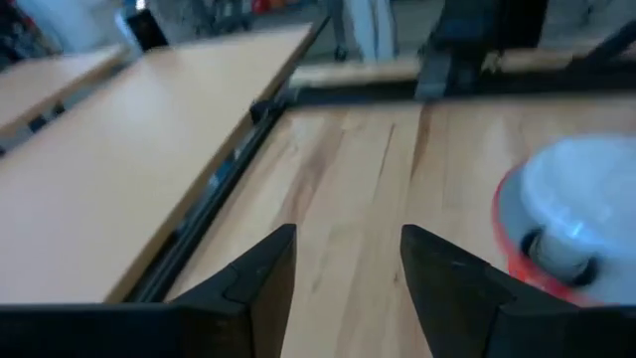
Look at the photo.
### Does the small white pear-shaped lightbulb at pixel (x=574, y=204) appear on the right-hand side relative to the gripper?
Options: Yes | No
Yes

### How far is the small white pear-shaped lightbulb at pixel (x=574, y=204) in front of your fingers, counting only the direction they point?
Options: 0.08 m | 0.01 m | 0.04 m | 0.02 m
0.08 m

